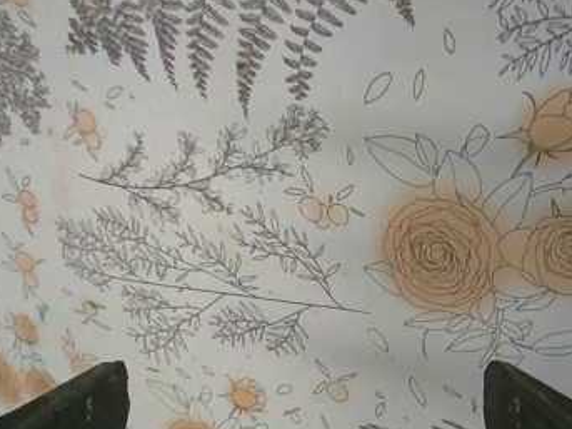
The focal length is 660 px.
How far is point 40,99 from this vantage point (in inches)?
11.18

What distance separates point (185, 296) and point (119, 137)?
71mm

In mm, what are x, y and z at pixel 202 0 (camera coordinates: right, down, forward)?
(-28, -71, 230)

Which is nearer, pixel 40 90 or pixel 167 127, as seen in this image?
pixel 167 127

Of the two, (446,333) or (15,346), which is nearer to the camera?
(446,333)

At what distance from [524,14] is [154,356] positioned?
21.5 cm

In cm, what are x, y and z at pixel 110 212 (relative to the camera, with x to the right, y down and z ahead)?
(-7.5, 0.0, 28.7)

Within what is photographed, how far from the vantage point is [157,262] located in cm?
28.3

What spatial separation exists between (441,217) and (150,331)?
152 mm

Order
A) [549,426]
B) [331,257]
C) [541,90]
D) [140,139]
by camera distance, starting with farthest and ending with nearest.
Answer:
[140,139], [331,257], [541,90], [549,426]

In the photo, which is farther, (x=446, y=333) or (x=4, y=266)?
(x=4, y=266)

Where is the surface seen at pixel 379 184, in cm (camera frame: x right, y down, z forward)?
(3.1, -1.0, 21.9)

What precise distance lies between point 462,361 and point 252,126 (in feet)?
0.365

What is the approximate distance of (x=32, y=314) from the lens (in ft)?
1.123

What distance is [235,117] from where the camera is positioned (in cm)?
23.9

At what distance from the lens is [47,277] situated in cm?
32.5

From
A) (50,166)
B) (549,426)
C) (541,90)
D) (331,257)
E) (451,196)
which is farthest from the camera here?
(50,166)

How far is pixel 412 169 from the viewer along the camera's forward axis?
0.212 meters

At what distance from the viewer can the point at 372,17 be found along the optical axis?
0.202 m

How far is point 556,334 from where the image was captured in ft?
0.672

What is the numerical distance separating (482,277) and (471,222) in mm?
19

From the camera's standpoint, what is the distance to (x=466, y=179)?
8.03 inches

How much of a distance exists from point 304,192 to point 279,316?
55 millimetres
